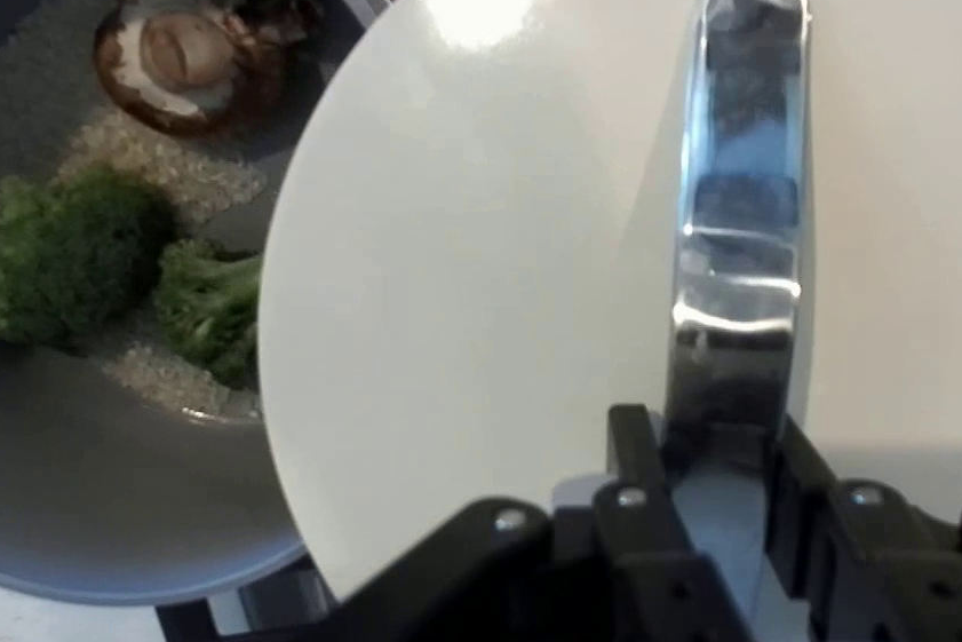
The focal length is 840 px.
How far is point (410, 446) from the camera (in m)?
0.190
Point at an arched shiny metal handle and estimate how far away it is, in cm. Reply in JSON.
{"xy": [747, 123], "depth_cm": 15.4}
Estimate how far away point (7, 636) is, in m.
0.437
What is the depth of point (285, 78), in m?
0.286
